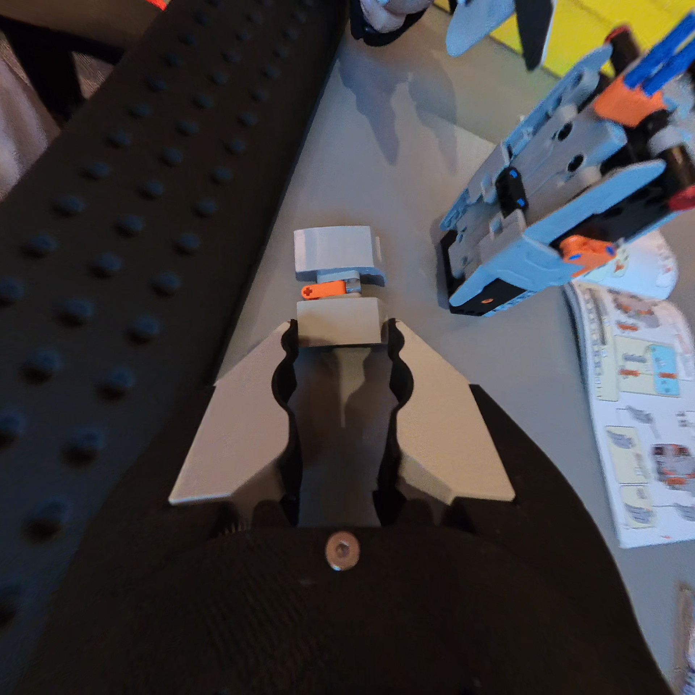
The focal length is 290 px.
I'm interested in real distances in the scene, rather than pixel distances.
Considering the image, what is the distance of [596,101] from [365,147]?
14.8 centimetres

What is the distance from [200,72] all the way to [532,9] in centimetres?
17.2

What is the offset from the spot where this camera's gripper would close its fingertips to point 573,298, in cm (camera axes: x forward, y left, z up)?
(6.6, -17.2, 2.4)

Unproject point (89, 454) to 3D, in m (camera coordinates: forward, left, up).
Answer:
(0.098, 0.087, -0.036)

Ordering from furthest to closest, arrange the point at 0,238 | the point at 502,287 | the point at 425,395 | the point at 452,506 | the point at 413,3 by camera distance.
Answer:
the point at 413,3
the point at 502,287
the point at 0,238
the point at 425,395
the point at 452,506

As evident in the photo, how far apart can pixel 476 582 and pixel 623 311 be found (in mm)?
276

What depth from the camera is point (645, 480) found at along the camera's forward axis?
19.6cm

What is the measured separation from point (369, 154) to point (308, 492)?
22.3cm

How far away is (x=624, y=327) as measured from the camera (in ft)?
0.738

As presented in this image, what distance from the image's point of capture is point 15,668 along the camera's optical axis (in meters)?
0.080

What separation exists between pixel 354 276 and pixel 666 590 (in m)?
0.267

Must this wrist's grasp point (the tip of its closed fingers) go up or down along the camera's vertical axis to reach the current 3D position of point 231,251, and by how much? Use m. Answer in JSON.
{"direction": "up", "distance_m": 0.032}

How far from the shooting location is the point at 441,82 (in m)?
0.266

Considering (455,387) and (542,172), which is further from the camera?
(542,172)

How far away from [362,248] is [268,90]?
0.114 meters

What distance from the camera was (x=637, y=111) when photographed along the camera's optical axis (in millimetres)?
96

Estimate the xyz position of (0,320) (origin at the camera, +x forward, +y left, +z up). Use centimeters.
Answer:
(10.2, 12.1, 0.9)

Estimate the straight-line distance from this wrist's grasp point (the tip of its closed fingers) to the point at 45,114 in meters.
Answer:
0.248

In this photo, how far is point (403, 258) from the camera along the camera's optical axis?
193 mm

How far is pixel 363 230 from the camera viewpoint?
0.159m

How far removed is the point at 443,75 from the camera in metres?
0.271

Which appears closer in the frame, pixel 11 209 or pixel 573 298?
pixel 11 209

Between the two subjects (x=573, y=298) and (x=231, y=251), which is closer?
(x=231, y=251)

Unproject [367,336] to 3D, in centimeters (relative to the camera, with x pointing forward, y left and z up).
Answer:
(14.4, -1.0, 0.5)

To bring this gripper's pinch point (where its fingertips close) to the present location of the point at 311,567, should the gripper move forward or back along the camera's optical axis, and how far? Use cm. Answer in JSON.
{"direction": "back", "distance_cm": 10.5}

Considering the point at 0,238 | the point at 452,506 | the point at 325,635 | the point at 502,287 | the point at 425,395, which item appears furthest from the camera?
the point at 502,287

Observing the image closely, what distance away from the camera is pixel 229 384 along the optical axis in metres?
0.093
